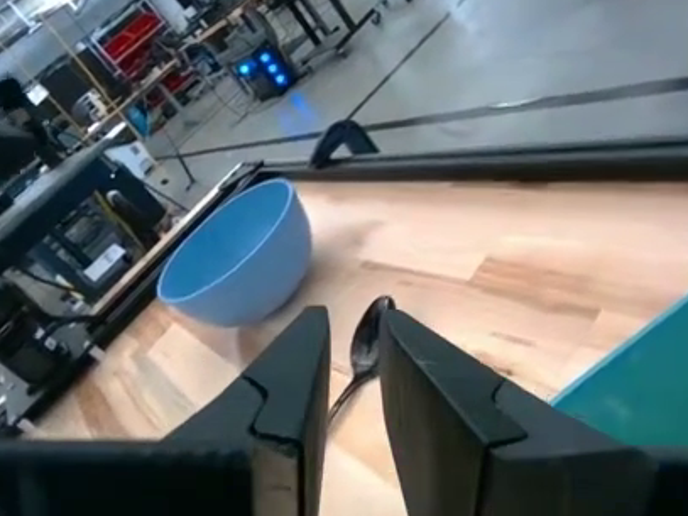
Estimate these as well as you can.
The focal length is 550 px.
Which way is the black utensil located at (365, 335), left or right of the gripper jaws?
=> Going by the photo, right.
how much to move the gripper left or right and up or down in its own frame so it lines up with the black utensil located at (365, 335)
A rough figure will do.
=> Move 3 cm to the right and 13 cm down.
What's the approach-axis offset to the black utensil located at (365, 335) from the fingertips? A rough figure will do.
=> The black utensil located at (365, 335): 22 cm.
